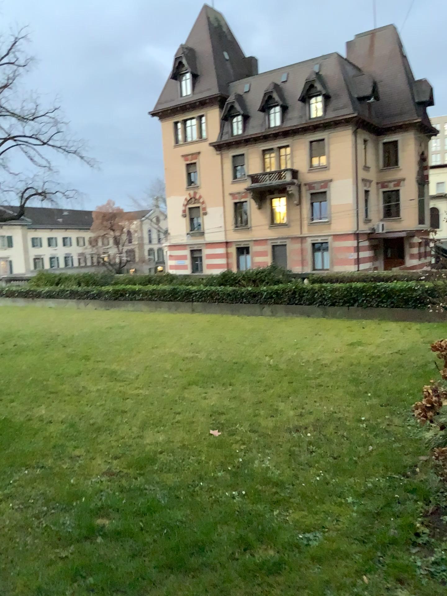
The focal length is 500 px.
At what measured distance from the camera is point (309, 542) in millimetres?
2504

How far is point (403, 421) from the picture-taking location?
4.04 metres

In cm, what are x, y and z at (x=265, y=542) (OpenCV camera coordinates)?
(22, 129, 254)

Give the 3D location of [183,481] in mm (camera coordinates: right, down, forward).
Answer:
(-256, 1262, 3285)

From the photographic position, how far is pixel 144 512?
2930mm

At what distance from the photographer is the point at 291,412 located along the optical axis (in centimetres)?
449

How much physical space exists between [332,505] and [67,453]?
6.98ft

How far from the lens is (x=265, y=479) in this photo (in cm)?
324

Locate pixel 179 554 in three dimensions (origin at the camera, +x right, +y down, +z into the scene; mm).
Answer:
(-218, 1325, 2502)

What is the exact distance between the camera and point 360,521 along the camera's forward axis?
265 centimetres

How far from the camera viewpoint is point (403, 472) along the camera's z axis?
3.17 m

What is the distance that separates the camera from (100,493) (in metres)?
3.20

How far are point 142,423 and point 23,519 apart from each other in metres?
1.57

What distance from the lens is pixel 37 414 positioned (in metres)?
4.87
